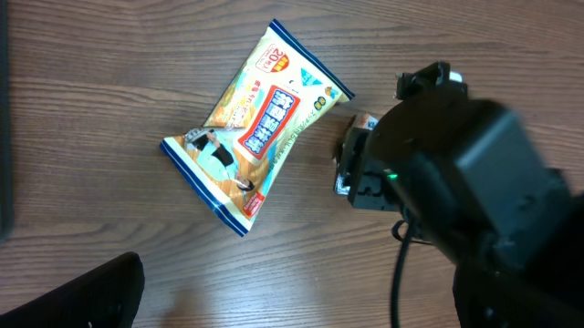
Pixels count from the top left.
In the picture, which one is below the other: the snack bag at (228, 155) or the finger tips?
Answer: the finger tips
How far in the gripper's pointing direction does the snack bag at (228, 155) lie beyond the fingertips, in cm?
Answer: 22.8 cm
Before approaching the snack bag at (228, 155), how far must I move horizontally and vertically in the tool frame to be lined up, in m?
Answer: 0.071 m left; 0.062 m down
